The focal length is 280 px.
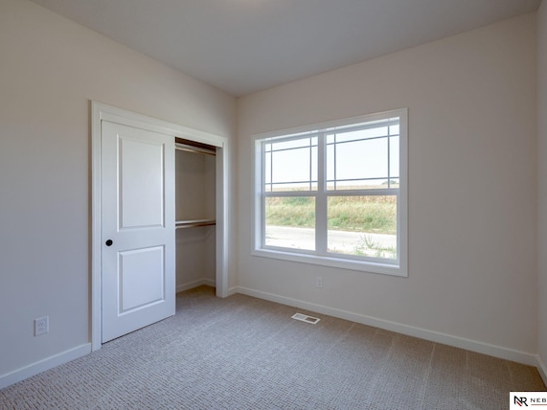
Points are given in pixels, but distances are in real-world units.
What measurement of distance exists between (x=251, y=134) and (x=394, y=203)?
1990 mm

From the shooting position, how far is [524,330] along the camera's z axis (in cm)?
217

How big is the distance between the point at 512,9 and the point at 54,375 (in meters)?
4.32

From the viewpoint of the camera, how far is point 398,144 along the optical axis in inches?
110

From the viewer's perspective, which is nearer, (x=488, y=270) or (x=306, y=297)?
(x=488, y=270)

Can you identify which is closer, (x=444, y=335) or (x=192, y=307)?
(x=444, y=335)

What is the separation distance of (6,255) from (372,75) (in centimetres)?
342

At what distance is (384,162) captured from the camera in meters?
2.88

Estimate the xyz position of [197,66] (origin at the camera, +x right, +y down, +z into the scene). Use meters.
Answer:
(-0.82, -1.49, 2.98)

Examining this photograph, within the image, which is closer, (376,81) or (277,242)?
(376,81)

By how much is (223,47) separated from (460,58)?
2.10m

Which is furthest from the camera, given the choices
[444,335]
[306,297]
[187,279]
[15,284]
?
[187,279]

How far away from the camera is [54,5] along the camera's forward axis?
2.06 meters

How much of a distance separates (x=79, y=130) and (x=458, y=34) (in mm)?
3298

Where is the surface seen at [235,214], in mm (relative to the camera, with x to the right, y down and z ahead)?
(-530, 125, 3831)

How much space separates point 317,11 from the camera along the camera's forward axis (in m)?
2.13

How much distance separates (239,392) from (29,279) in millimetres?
1714

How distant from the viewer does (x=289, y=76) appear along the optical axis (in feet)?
10.5

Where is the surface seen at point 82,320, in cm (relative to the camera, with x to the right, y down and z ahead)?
(-159, 96, 230)

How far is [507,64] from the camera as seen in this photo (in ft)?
7.24

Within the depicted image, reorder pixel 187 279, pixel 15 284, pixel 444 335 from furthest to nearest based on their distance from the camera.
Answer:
pixel 187 279 > pixel 444 335 > pixel 15 284

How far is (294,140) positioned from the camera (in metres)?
3.53

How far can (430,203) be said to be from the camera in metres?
2.54
